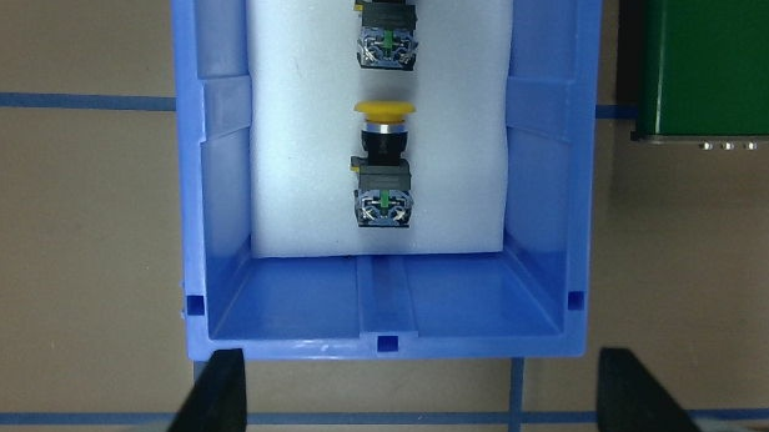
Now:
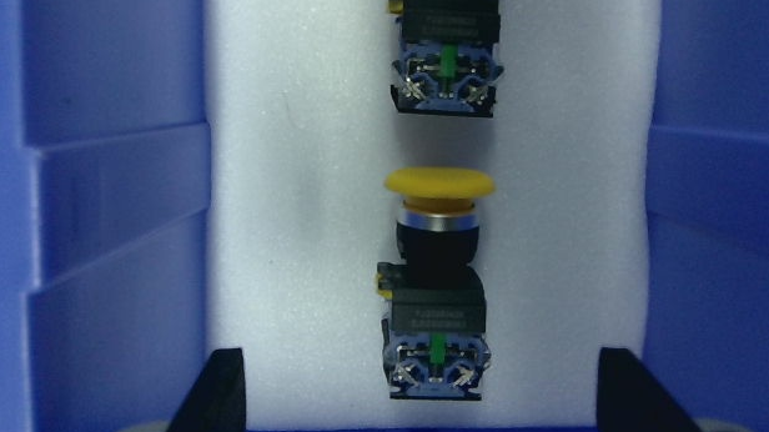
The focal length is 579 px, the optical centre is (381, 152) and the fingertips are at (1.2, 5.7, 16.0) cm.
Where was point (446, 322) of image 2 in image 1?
[389, 184]
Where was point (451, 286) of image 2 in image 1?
[391, 164]
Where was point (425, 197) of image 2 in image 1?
[376, 116]
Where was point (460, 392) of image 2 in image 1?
[397, 223]
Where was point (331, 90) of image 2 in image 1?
[322, 55]
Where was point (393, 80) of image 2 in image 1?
[358, 50]
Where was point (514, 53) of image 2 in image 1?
[429, 33]
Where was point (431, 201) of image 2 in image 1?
[380, 117]
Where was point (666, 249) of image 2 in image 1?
[516, 146]
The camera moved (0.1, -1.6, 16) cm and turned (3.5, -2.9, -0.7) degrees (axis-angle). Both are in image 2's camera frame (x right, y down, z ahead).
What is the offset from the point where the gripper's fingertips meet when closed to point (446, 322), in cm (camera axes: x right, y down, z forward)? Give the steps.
In image 1: (389, 184)
Lens distortion: small
With the camera's turn undone = (389, 184) rotated by (-3.5, 2.9, 0.7) degrees = (418, 220)
Parallax in y = 220 - 322 = -102 px
Pixels from centre = 220 - 152 = 68 px
Depth = (focal length * move down - pixels from centre * move ahead) / parallax = (579 * (-1.6) - 68 * 16) / (-102) = (-926.4 - 1088) / (-102) = -2014.4 / (-102) = 19.7 cm
Right of the camera = (x - centre x) * depth / focal length = (446 - 381) * 19.7 / 579 = 2.2 cm
Down from the camera = (y - centre y) * depth / focal length = (322 - 152) * 19.7 / 579 = 5.8 cm
From the fingertips = (right, down, depth) - fingertips = (2.2, 5.8, 19.7) - (1.2, 5.7, 16.0) = (1.0, 0.1, 3.7) cm
Between the fingers? no
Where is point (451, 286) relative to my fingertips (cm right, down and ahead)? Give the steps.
In image 1: (391, 164)
Lens distortion: small
With the camera's turn undone = (391, 164) rotated by (-3.5, 2.9, 0.7) degrees = (420, 200)
Parallax in y = 200 - 286 = -86 px
Pixels from centre = 200 - 152 = 48 px
Depth = (focal length * move down - pixels from centre * move ahead) / parallax = (579 * (-1.6) - 48 * 16) / (-86) = (-926.4 - 768) / (-86) = -1694.4 / (-86) = 19.7 cm
Right of the camera = (x - centre x) * depth / focal length = (451 - 381) * 19.7 / 579 = 2.4 cm
Down from the camera = (y - centre y) * depth / focal length = (286 - 152) * 19.7 / 579 = 4.6 cm
From the fingertips = (right, down, depth) - fingertips = (2.4, 4.6, 19.7) - (1.2, 5.7, 16.0) = (1.2, -1.1, 3.7) cm
Between the fingers? no
